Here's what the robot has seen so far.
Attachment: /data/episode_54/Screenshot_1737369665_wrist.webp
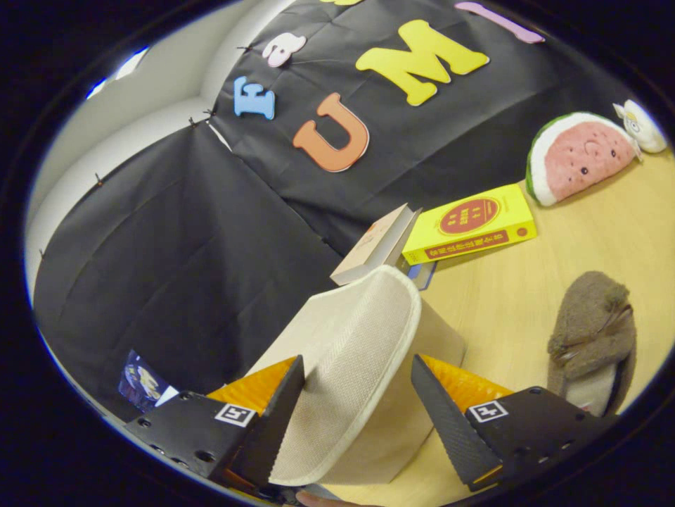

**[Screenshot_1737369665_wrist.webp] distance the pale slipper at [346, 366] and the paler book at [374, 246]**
406 mm

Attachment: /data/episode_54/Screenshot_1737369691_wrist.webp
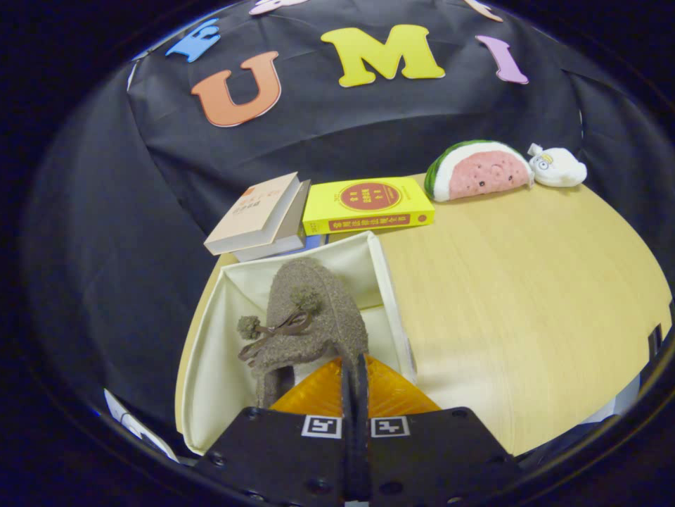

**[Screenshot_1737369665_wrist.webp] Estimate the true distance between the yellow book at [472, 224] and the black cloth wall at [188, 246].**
1124 mm

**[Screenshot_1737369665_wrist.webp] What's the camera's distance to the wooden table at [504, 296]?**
239 mm

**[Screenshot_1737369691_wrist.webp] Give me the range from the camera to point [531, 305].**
227 mm

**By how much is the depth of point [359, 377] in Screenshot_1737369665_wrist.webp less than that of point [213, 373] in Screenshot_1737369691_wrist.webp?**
55 mm

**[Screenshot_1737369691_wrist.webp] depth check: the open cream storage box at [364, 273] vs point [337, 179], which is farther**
point [337, 179]

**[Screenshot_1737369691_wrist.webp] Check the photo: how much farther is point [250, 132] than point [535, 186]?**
210 mm

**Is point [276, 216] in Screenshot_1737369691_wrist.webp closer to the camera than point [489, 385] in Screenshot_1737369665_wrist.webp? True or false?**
false

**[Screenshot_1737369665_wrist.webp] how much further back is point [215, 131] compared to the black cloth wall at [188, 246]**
210 mm

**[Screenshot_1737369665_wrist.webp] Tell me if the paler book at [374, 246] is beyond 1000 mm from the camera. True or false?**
false

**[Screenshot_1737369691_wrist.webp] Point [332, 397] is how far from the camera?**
91 mm

